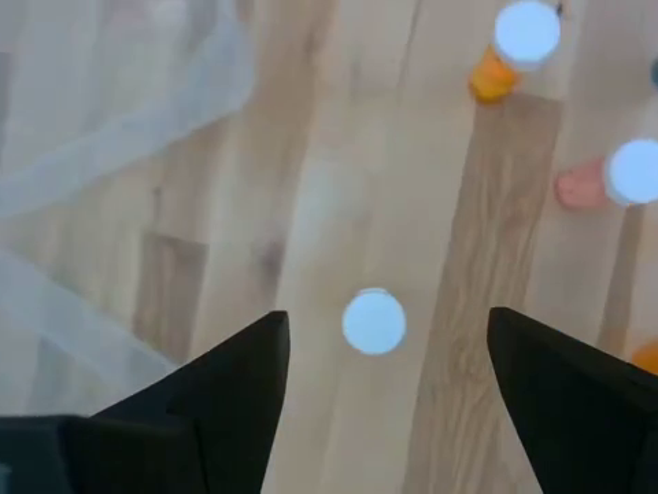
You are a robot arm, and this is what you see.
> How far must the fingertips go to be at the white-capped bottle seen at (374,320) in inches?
Something like 2.7 inches.
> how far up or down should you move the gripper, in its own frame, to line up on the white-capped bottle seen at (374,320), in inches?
Shift 1.2 inches down.
